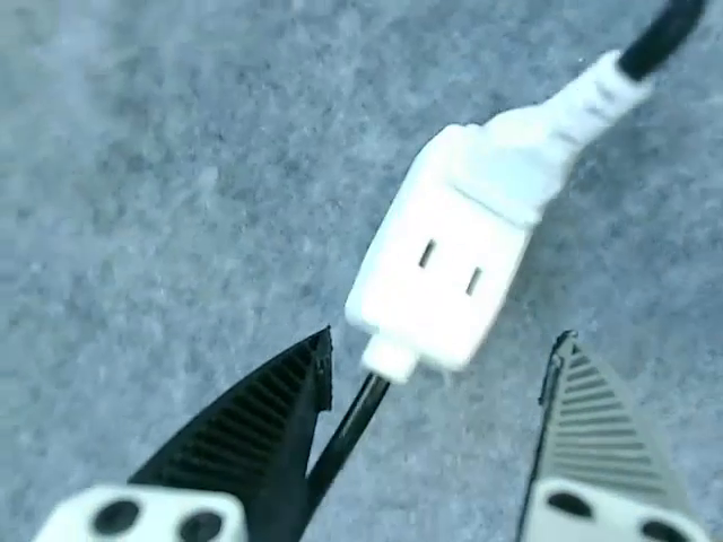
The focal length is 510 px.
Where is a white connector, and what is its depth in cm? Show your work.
Pixel: (445, 253)
Opposite edges: (415, 158), (530, 235)
Size in the image = √((530 − 415)² + (235 − 158)²) = 138 px
Real size ≈ 3.1 cm
Distance = focal length × real size ÷ size in the image = 510 × 3.1 ÷ 138 = 11.5 cm
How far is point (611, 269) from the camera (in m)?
0.143
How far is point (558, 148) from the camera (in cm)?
10.0
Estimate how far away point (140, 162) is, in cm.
12.6
